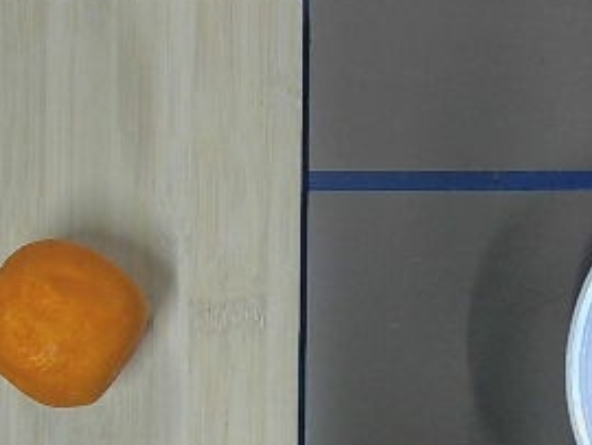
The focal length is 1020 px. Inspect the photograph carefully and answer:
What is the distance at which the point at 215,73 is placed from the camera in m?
0.509

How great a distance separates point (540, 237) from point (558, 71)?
0.085 meters

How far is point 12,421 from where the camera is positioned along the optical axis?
1.659 ft

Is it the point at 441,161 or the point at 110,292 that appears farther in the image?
the point at 441,161

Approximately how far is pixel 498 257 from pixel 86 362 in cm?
21.6

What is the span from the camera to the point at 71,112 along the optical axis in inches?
19.91

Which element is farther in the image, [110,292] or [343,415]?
[343,415]

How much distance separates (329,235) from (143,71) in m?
0.124

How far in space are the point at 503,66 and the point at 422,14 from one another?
0.049 metres

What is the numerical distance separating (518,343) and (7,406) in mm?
262

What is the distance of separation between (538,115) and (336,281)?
13.3 centimetres

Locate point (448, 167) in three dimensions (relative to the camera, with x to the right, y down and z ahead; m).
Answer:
(0.078, -0.028, 0.521)

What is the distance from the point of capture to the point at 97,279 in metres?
0.452

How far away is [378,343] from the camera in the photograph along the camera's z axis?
0.521m

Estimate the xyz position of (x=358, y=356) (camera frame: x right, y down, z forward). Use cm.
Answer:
(3.2, 6.9, 52.1)

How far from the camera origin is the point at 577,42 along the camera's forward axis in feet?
1.712

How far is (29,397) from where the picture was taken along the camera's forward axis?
45.6cm

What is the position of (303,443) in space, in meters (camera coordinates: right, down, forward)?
(0.004, 0.115, 0.521)

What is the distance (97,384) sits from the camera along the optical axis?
45.1cm

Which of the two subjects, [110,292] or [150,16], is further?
[150,16]

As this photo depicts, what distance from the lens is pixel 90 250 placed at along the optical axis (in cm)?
47.1
